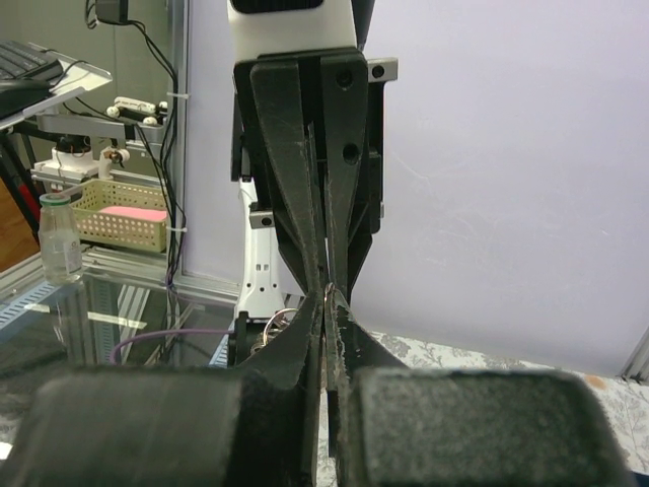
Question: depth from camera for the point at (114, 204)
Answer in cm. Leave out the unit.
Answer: 111.1

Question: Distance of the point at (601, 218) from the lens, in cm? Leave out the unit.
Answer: 74.1

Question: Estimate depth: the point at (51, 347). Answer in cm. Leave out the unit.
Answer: 62.0

